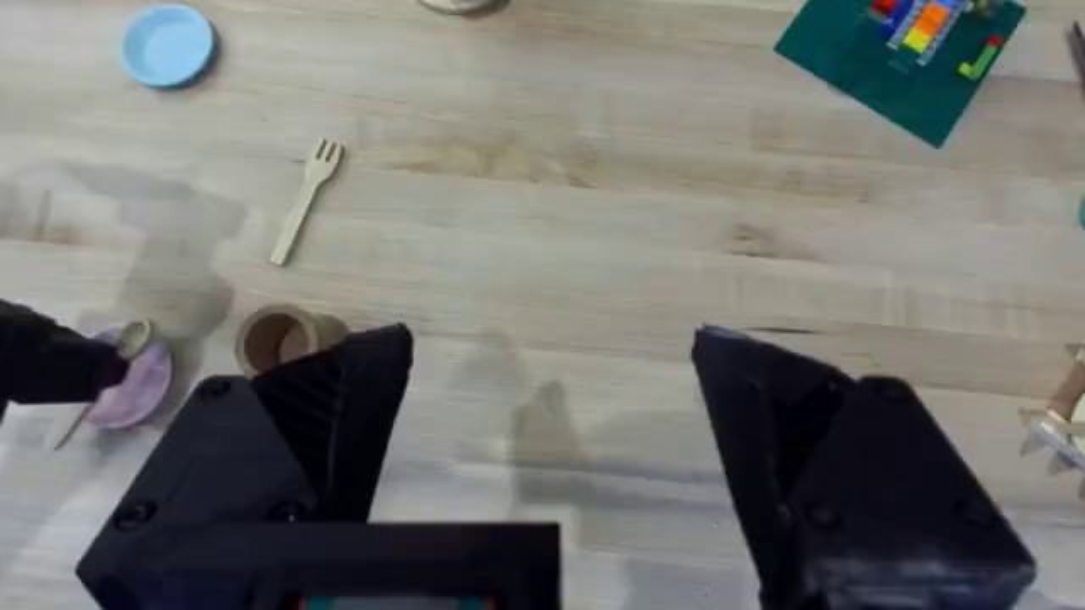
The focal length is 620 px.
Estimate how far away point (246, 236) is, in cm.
50.2
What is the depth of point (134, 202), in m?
0.51
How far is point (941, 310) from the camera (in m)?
0.48
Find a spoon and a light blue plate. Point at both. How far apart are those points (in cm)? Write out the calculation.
Spoon: pixel (134, 341), depth ≈ 46.8 cm
Light blue plate: pixel (166, 44), depth ≈ 53.7 cm
Offset in the image plane ≈ 25.3 cm
Depth offset = 53.7 - 46.8 = 6.9 cm
Distance = sqrt(offset in the image plane^2 + depth offset^2) = sqrt(25.3^2 + 6.9^2) = 26.2 cm
